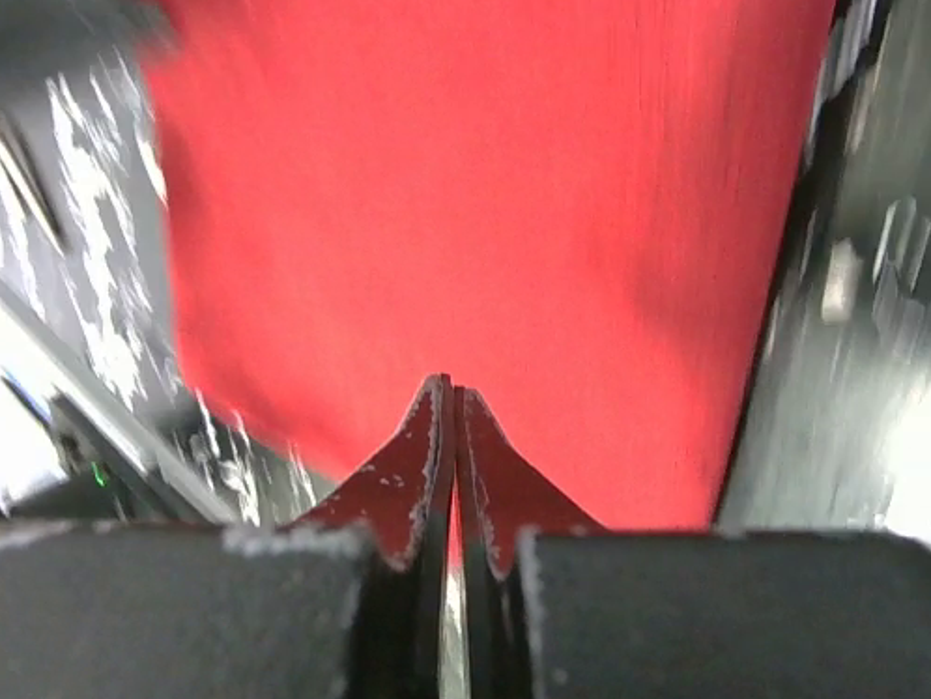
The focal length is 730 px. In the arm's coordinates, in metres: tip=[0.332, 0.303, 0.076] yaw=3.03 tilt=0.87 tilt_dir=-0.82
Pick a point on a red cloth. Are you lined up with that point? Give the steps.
Red cloth: pixel (481, 96)
Where the gripper would land if lowered straight down: (616, 315)
Error right in the image ≈ -0.044 m
Error up in the image ≈ 0.054 m
Image right, in the arm's axes = (cos(yaw), sin(yaw)) = (cos(3.03), sin(3.03)) = (-0.994, 0.111)
Image up, in the arm's axes = (-sin(yaw), cos(yaw)) = (-0.111, -0.994)
Move = error right · image right + error up · image up = -0.044 · (-0.994, 0.111) + 0.054 · (-0.111, -0.994) = (0.038, -0.059) m
New position = tip + move = (0.332, 0.303) + (0.038, -0.059) = (0.370, 0.244) m
Distance to move = √(0.038² + (-0.059)²) = 0.070 m
Lined up (within 0.02 m)? 0.070 ≥ 0.02, so no
